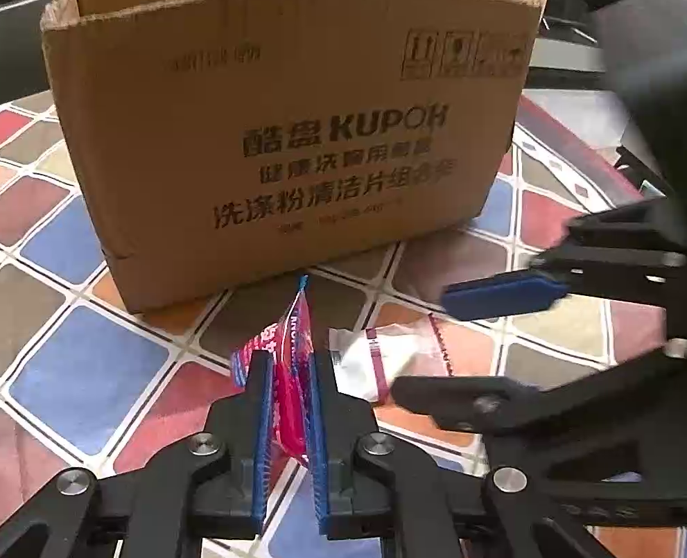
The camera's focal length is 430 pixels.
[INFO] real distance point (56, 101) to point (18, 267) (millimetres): 161
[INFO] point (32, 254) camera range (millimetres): 222
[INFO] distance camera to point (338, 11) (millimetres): 132
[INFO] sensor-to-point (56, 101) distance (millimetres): 110
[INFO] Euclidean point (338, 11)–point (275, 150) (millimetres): 62
